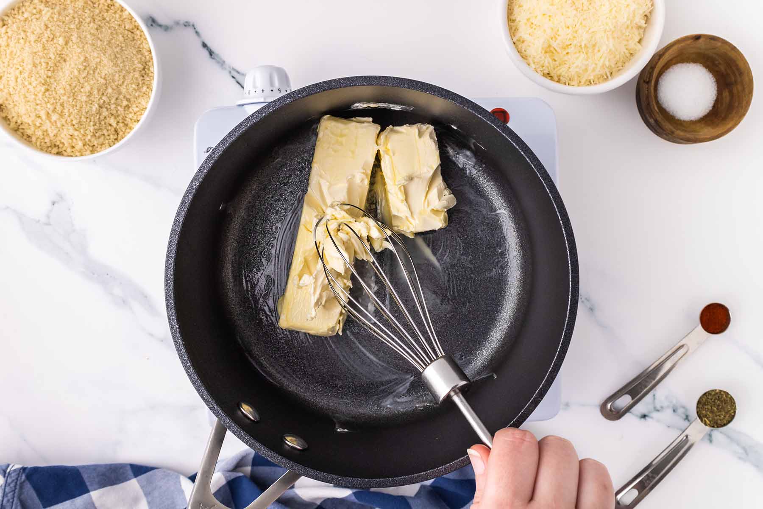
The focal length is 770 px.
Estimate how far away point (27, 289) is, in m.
0.480
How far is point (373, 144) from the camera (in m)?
0.419
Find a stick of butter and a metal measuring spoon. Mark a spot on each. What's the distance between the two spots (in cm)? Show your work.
Stick of butter: pixel (325, 190), depth ≈ 42.1 cm
Metal measuring spoon: pixel (667, 362), depth ≈ 47.8 cm
Offset across the image ≈ 23.1 cm
Depth offset = 47.8 - 42.1 = 5.7 cm
Distance = sqrt(offset across the image^2 + depth offset^2) = sqrt(23.1^2 + 5.7^2) = 23.8 cm
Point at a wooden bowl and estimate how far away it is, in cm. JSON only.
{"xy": [724, 78], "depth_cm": 45.8}
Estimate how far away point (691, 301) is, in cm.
48.3
